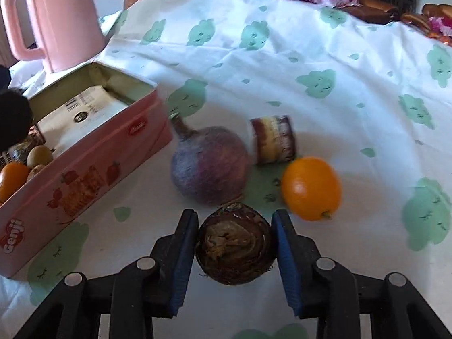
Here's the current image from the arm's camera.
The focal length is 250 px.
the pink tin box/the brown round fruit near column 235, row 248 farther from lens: The pink tin box
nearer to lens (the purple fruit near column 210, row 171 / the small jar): The purple fruit
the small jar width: 27 millimeters
